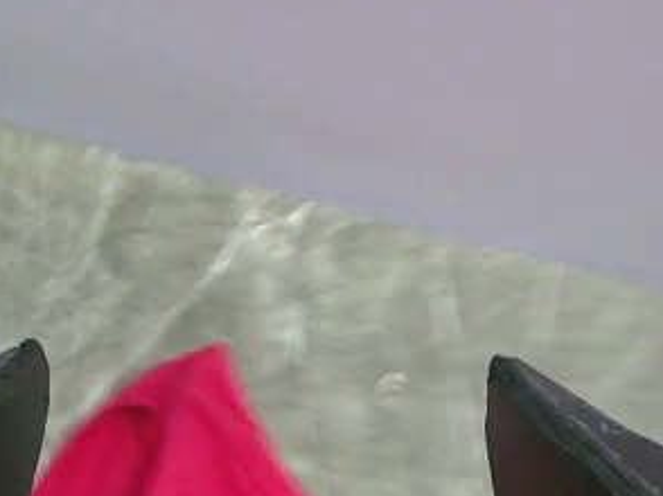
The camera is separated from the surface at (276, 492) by 39.1 cm.
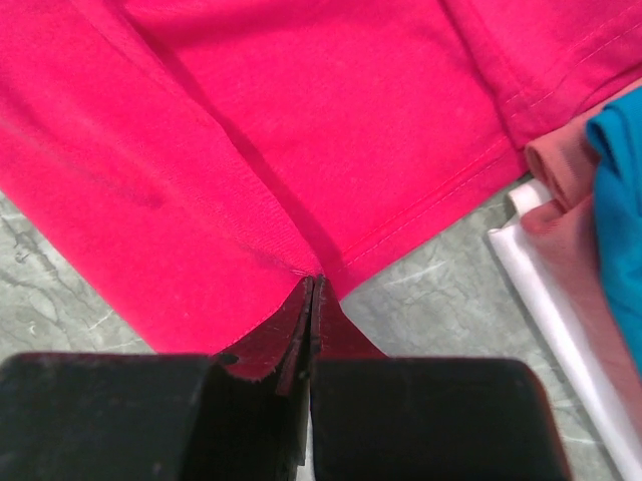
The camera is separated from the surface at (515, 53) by 14.5 cm.
